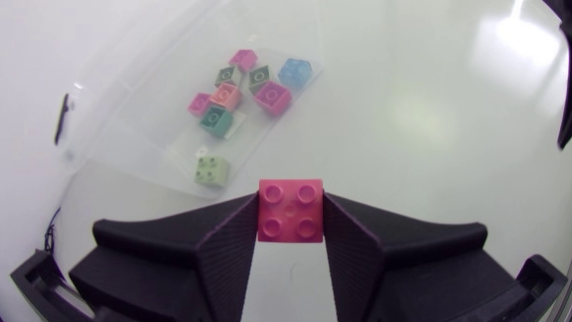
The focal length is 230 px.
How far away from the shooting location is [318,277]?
18.4cm

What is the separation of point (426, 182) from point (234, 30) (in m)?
0.212

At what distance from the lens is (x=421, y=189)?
185mm

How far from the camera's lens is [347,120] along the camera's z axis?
9.45 inches

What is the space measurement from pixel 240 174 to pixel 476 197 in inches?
10.02

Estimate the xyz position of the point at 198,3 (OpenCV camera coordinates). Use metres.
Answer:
(-0.053, -0.093, 0.104)

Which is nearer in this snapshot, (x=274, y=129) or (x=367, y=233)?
(x=367, y=233)

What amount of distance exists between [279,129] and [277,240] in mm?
179

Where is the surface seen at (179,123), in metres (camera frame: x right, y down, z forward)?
(-0.082, -0.028, 0.160)

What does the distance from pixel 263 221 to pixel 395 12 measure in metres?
0.394

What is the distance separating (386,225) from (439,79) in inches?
10.26

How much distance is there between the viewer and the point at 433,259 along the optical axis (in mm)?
39

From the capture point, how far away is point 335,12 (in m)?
0.335

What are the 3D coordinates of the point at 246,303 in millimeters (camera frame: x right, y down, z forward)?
(-39, 143, 191)

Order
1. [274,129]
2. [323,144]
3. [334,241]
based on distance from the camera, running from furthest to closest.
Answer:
[274,129] → [323,144] → [334,241]

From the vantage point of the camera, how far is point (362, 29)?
0.296 meters

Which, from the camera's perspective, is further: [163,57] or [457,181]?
[457,181]

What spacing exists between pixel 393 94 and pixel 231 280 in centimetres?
25.0

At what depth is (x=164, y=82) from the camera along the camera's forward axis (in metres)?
0.122

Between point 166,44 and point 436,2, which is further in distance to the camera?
point 436,2

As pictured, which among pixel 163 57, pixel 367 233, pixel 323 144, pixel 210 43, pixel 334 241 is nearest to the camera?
pixel 367 233

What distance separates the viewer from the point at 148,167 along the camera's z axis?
0.158 meters

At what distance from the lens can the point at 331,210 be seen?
87 mm
